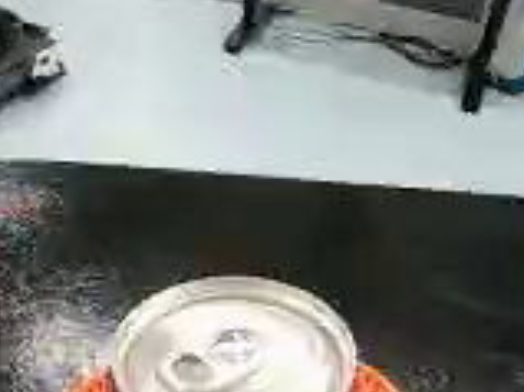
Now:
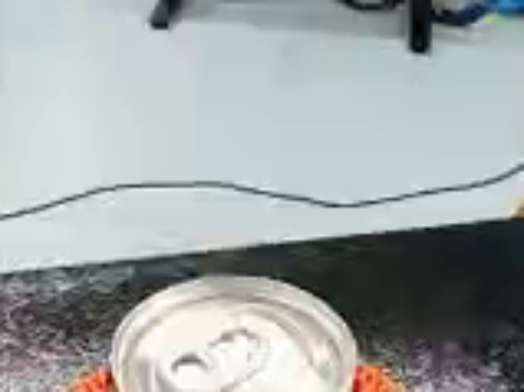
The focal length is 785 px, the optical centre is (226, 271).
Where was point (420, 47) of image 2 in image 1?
[470, 107]
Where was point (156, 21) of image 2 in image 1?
[229, 46]
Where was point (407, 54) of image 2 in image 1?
[457, 111]
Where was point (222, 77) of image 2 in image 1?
[282, 106]
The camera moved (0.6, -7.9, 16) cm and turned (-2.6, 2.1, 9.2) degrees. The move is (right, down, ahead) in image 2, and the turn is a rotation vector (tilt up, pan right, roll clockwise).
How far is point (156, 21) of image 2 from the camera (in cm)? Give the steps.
Match in image 1: (229, 46)
Lens distortion: small
Without the rotation = (229, 46) rotated by (2.6, -2.1, -9.2) degrees = (161, 12)
Shift in y = 12 - 21 = -9 px, too small to triangulate
Depth by eye ≈ 266.0 cm
